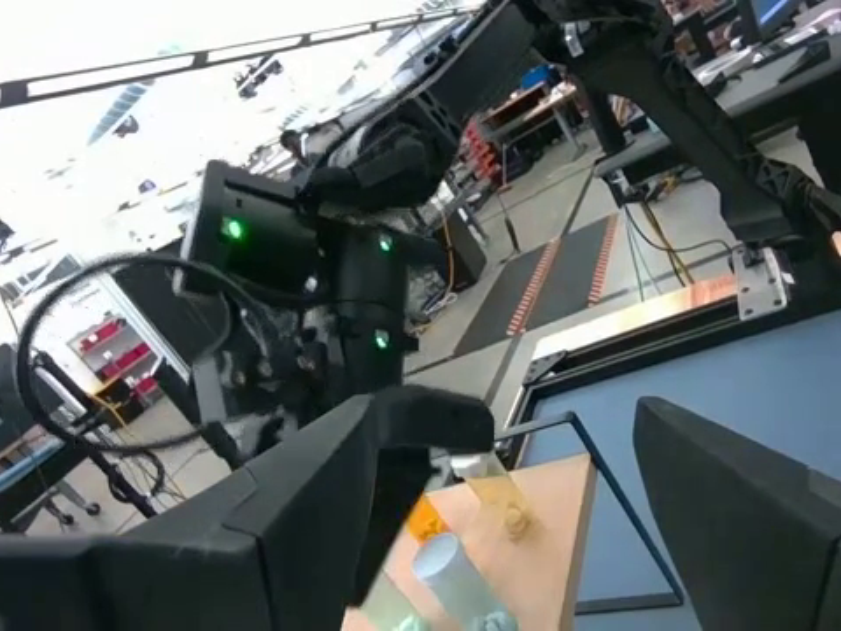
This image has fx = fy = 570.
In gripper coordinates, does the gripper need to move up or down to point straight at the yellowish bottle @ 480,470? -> down
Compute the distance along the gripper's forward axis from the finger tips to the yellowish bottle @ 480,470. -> 7.3 inches
